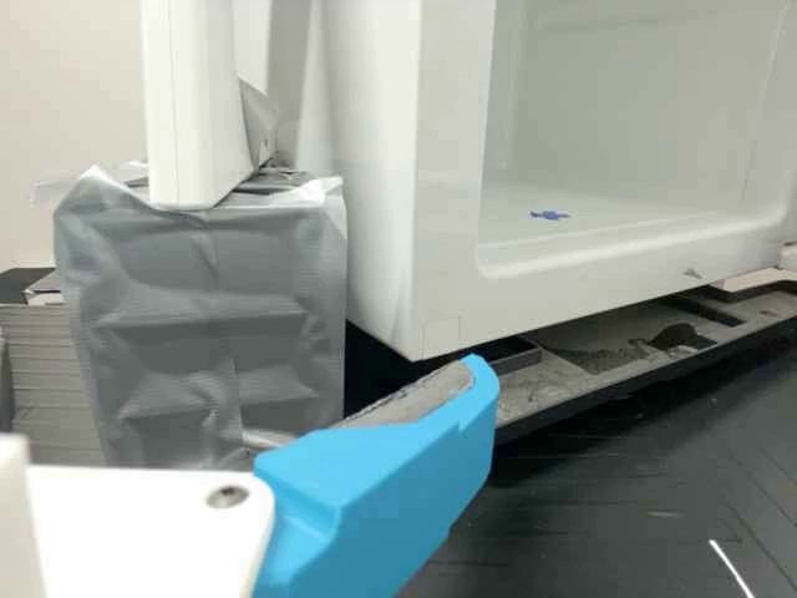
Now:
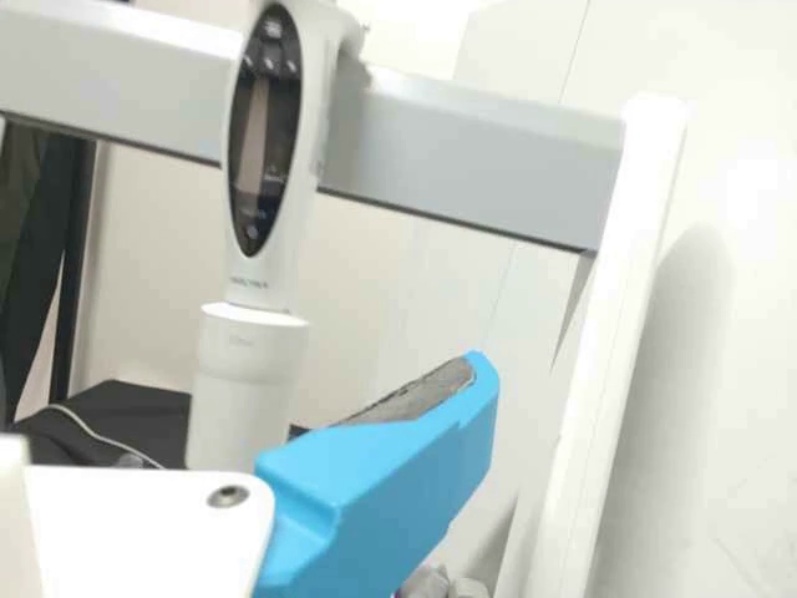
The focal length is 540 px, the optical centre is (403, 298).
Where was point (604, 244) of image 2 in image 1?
out of view
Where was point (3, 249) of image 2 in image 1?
out of view
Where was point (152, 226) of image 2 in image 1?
out of view
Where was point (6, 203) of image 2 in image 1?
out of view
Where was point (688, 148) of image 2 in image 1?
out of view
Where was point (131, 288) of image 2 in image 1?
out of view
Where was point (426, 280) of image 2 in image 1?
out of view
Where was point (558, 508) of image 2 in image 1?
out of view
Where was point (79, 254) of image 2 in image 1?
out of view
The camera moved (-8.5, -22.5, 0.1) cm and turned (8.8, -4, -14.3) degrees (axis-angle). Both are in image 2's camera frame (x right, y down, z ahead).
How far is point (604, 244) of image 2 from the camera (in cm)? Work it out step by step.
Same point in image 1: out of view, so can't triangulate
Estimated depth: about 19.7 cm
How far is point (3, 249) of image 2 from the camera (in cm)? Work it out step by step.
Same point in image 1: out of view, so can't triangulate
Estimated depth: about 97.8 cm
